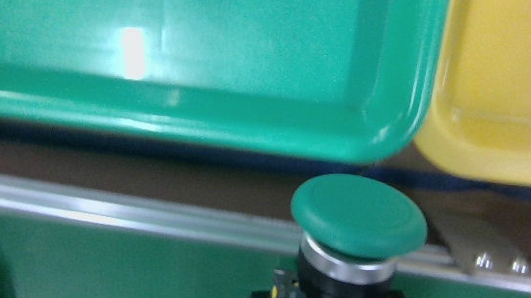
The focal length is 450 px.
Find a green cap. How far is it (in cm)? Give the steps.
Pixel: (358, 216)
Edge pixels: (292, 198), (425, 235)
Size in the image = sqrt((425 - 292)^2 + (235 - 198)^2) = 138 px
Actual size ≈ 4.3 cm
Depth = focal length * actual size / size in the image = 450 * 4.3 / 138 = 14.0 cm
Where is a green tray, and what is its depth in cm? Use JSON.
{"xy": [272, 38], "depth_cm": 21.4}
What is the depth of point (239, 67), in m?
0.219
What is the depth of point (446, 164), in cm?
20.3
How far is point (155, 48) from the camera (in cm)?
21.9
